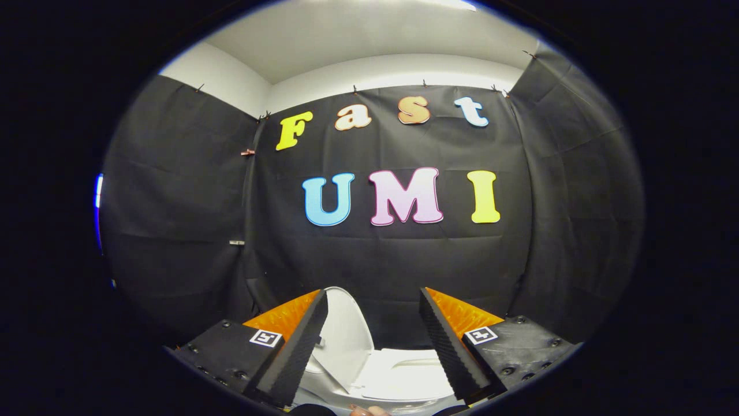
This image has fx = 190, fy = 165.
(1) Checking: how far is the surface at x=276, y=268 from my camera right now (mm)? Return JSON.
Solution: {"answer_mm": 1076}
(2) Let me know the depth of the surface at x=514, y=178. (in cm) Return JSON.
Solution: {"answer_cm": 88.4}
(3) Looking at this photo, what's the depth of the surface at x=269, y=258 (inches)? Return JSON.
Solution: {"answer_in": 42.8}
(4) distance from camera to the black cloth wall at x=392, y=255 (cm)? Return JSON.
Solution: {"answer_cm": 92.4}
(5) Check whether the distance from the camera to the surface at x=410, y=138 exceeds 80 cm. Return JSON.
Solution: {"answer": true}
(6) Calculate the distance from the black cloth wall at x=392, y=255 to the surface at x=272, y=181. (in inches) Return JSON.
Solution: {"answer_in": 37.1}
